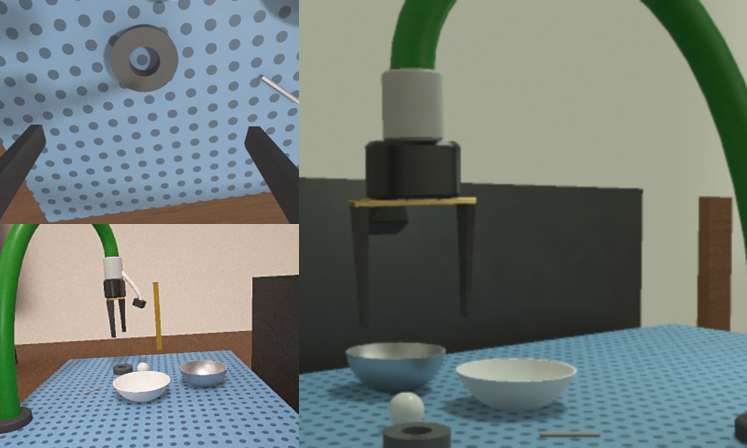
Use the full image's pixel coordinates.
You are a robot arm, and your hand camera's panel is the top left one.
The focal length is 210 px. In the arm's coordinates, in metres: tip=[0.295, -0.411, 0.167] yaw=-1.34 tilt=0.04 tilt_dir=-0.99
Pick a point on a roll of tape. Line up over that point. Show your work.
Roll of tape: pixel (150, 75)
Going straight down, the gripper lands at: (141, 58)
Error right in the picture ~ 0.009 m
Error up in the picture ~ -0.012 m
Picture right, in the arm's axes = (cos(yaw), sin(yaw)) = (cos(-1.34), sin(-1.34)) = (0.229, -0.973)
Picture up, in the arm's axes = (-sin(yaw), cos(yaw)) = (0.973, 0.229)
Move = error right * picture right + error up * picture up = 0.009 * (0.229, -0.973) + (-0.012) * (0.973, 0.229) = (-0.010, -0.012) m
Goal = tip + move = (0.295, -0.411) + (-0.010, -0.012) = (0.285, -0.423) m
Length of the move = sqrt((-0.010)**2 + (-0.012)**2) = 0.016 m
Already lined up (within 0.02 m)? 0.016 < 0.02, so yes
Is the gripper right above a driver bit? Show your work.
Driver bit: pixel (280, 88)
Going straight down, the gripper lands at: (141, 58)
Error right in the picture ~ 0.163 m
Error up in the picture ~ -0.037 m
Picture right, in the arm's axes = (cos(yaw), sin(yaw)) = (cos(-1.34), sin(-1.34)) = (0.229, -0.973)
Picture up, in the arm's axes = (-sin(yaw), cos(yaw)) = (0.973, 0.229)
Move = error right * picture right + error up * picture up = 0.163 * (0.229, -0.973) + (-0.037) * (0.973, 0.229) = (0.001, -0.167) m
Goal = tip + move = (0.295, -0.411) + (0.001, -0.167) = (0.296, -0.578) m
Length of the move = sqrt(0.001**2 + (-0.167)**2) = 0.167 m
Lined up (within 0.02 m)? 0.167 >= 0.02, so no
